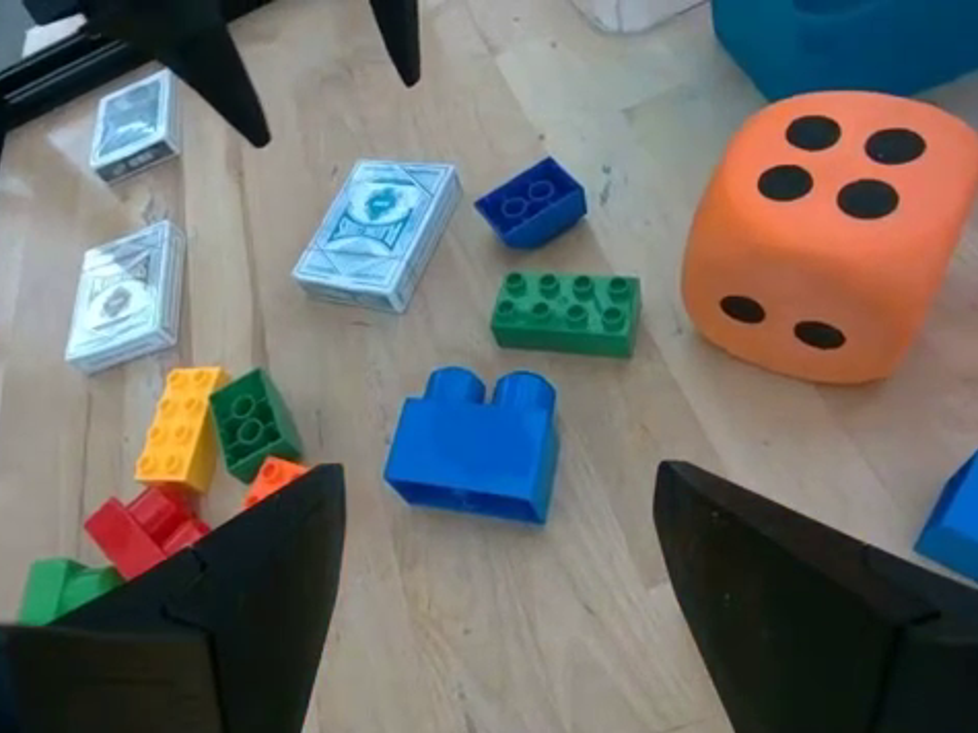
[request] If a photographer sorted just the yellow brick at (180, 454) and the orange die at (845, 186) into near and far layers, would the yellow brick at (180, 454) go in the foreground or the background?
[reply] the background
[request] Would moving the blue brick at (474, 451) leftward in the camera view bring it horizontally closer to the orange die at (845, 186)?
[reply] no
[request] Which way in the image should the blue brick at (474, 451) be dragged so it ends up nearer the orange die at (845, 186), left or right?
[reply] right
[request] In the OpenGL convention, where the camera looks down the negative z axis, which object has the more negative z value, the orange die at (845, 186) or the yellow brick at (180, 454)?
[reply] the yellow brick
[request] Using top-left origin pixel coordinates, which of the orange die at (845, 186) or the blue brick at (474, 451) has the minimum vertical coordinate?
[reply] the orange die
